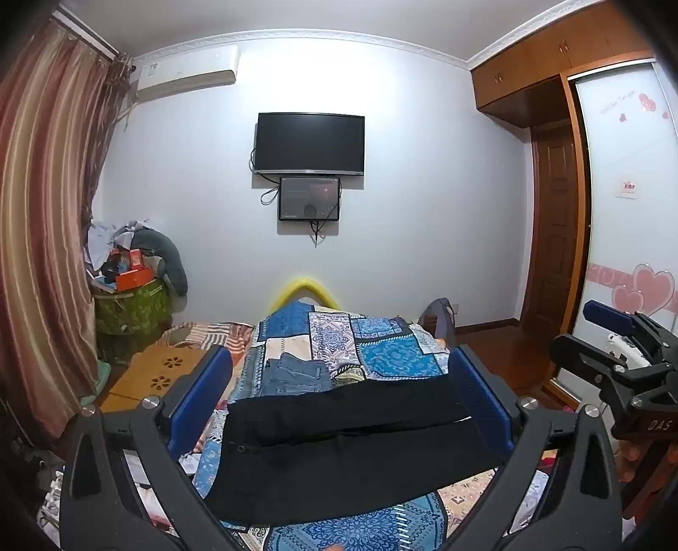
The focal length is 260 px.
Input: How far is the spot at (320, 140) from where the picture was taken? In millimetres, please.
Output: 1534 millimetres
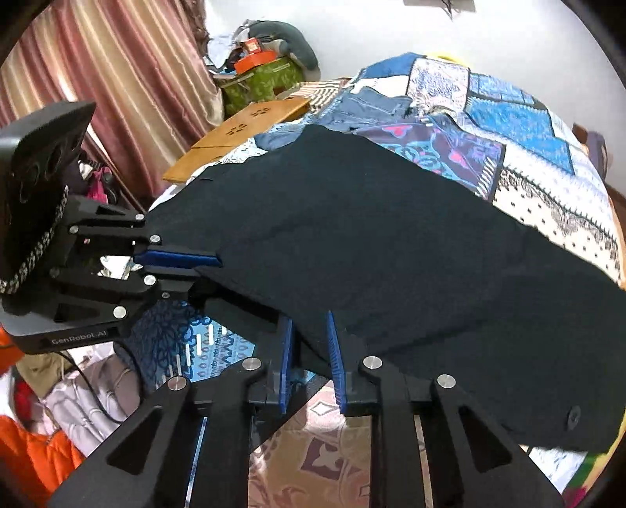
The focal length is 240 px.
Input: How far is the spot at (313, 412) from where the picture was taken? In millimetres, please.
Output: 96 millimetres
